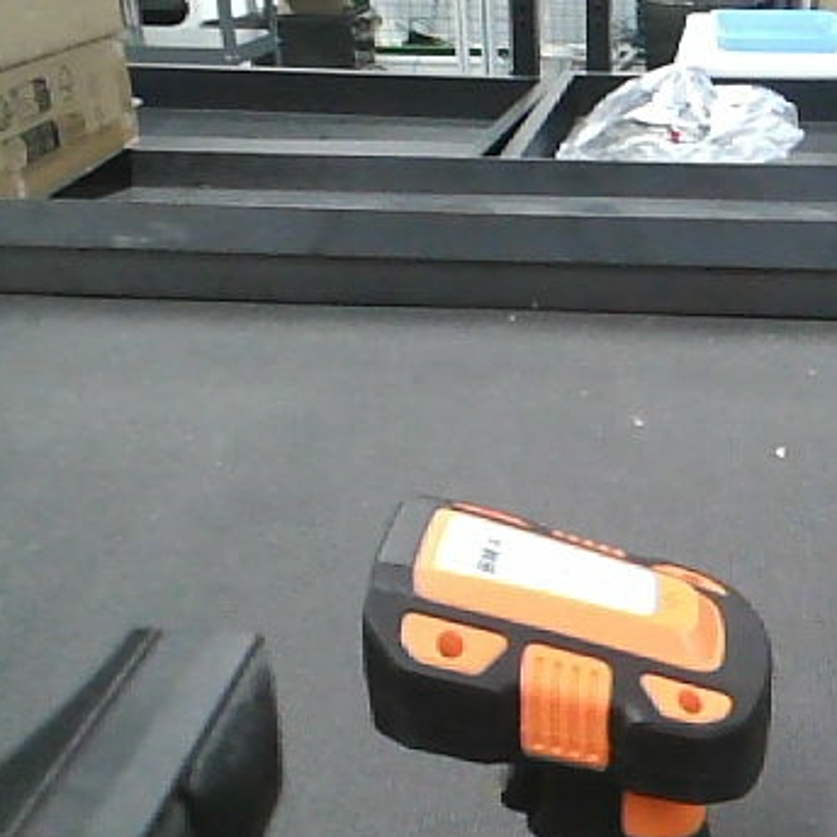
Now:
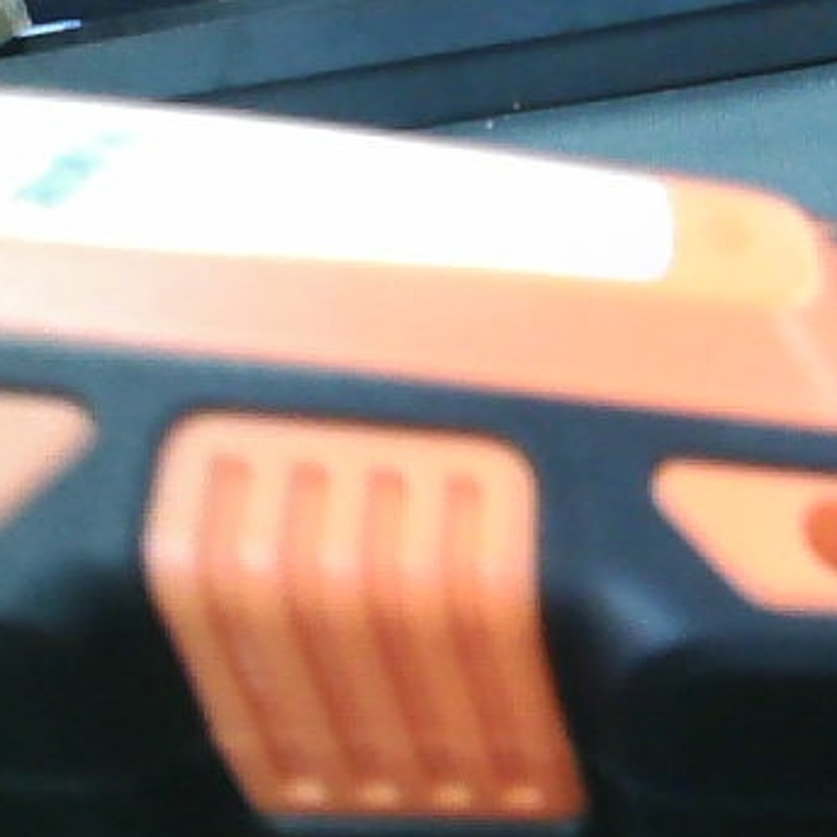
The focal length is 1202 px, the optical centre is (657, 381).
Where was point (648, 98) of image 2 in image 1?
[635, 321]
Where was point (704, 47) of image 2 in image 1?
[683, 291]
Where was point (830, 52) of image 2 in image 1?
[775, 312]
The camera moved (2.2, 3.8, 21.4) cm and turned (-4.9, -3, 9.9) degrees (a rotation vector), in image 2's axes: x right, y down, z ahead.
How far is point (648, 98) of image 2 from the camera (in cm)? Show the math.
Same point in image 1: (635, 321)
Lens distortion: small
Without the rotation = (635, 321) rotated by (4.9, 3, -9.9) degrees = (679, 217)
Disparity in y = 217 - 98 = 119 px
Pixels from centre = 217 - 381 = -164 px
Depth = (focal length · move down - pixels from centre · move ahead) / disparity = (1202 · 3.8 - (-164) · 21.4) / 119 = (4567.6 - (-3509.6)) / 119 = 8077.2 / 119 = 67.9 cm
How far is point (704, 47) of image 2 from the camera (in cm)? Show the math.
Same point in image 1: (683, 291)
Lens distortion: small
Without the rotation = (683, 291) rotated by (4.9, 3, -9.9) degrees = (721, 178)
Disparity in y = 178 - 47 = 131 px
Pixels from centre = 178 - 381 = -203 px
Depth = (focal length · move down - pixels from centre · move ahead) / disparity = (1202 · 3.8 - (-203) · 21.4) / 131 = (4567.6 - (-4344.2)) / 131 = 8911.8 / 131 = 68.0 cm
